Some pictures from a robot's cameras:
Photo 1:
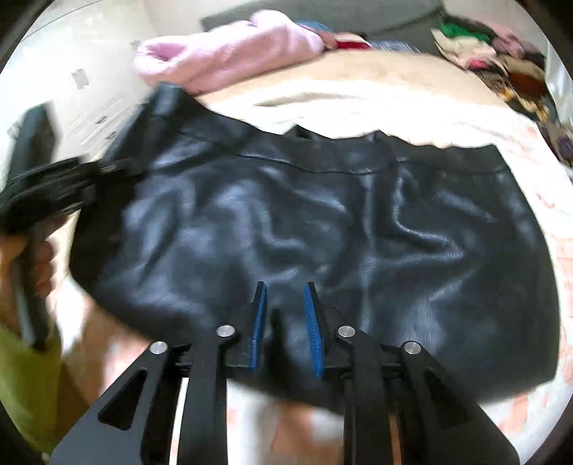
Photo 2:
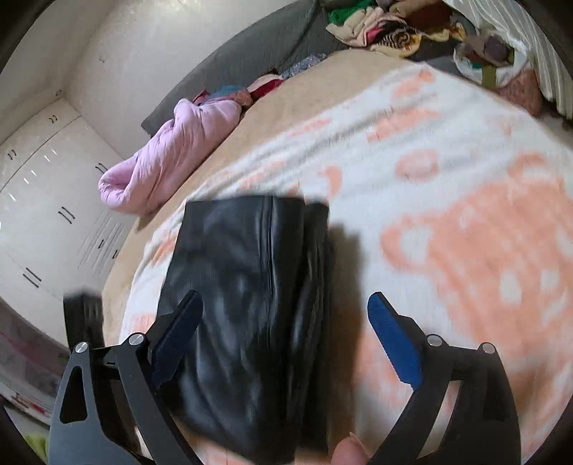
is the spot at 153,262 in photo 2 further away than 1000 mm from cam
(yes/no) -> no
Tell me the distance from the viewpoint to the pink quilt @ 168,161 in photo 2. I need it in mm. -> 911 mm
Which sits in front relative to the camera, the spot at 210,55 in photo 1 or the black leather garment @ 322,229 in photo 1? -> the black leather garment @ 322,229 in photo 1
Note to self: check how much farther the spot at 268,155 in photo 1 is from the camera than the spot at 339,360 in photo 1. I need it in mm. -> 165 mm
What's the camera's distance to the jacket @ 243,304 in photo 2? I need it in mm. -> 167 mm
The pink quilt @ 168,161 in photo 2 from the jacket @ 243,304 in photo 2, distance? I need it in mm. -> 1003 mm
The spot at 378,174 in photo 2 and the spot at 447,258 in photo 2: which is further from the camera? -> the spot at 378,174 in photo 2
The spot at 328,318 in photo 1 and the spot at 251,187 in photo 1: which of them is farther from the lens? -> the spot at 251,187 in photo 1
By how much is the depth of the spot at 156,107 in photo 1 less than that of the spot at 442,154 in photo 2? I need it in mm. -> 43 mm
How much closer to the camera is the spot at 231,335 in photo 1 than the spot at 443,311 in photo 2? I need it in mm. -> 66 mm
